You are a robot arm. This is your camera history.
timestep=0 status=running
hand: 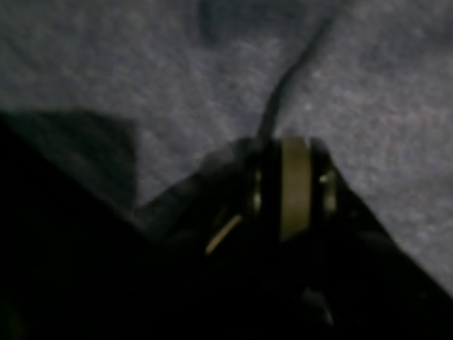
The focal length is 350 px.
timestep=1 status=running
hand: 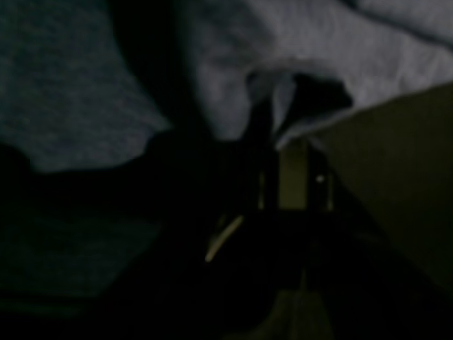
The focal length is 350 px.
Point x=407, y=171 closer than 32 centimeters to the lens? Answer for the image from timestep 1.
yes
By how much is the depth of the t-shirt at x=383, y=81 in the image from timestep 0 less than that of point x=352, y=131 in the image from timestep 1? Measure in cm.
3.3 centimeters
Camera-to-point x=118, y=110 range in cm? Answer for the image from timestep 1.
11.3 centimeters
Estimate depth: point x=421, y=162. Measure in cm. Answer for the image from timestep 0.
11.4 centimeters
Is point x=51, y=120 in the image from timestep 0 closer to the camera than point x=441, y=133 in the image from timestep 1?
yes
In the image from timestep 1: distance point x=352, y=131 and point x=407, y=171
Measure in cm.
3.4 centimeters
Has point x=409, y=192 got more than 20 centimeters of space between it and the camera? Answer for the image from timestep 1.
no
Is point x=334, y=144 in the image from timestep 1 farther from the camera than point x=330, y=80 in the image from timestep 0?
yes
